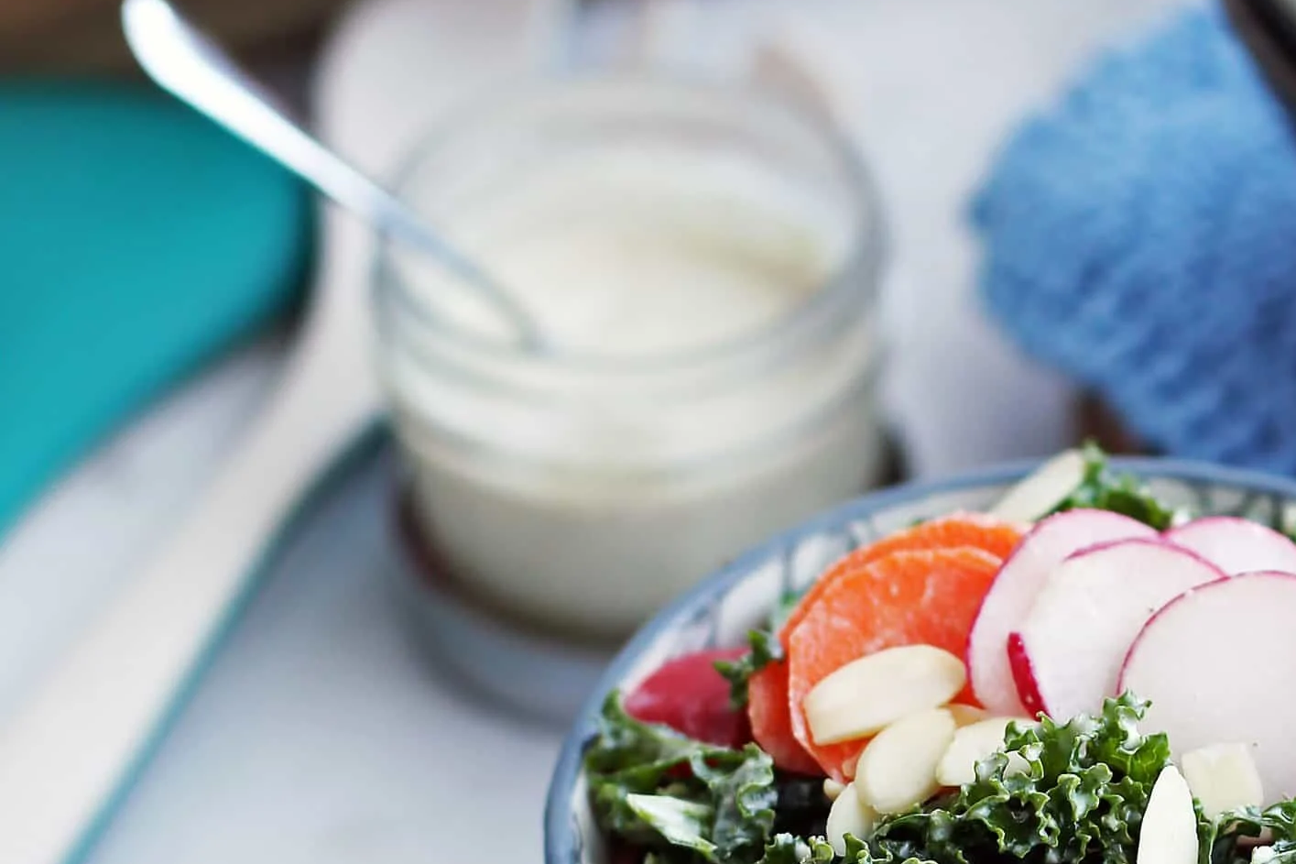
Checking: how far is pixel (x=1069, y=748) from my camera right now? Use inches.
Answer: 18.6 inches.
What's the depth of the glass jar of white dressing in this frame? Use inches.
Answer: 24.5 inches.
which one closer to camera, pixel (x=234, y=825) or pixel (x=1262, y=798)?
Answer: Pixel (x=1262, y=798).
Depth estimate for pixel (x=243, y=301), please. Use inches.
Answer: 26.2 inches.
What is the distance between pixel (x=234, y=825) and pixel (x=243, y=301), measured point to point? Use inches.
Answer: 3.8 inches.
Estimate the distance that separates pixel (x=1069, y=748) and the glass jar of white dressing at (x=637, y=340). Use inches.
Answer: 6.7 inches.
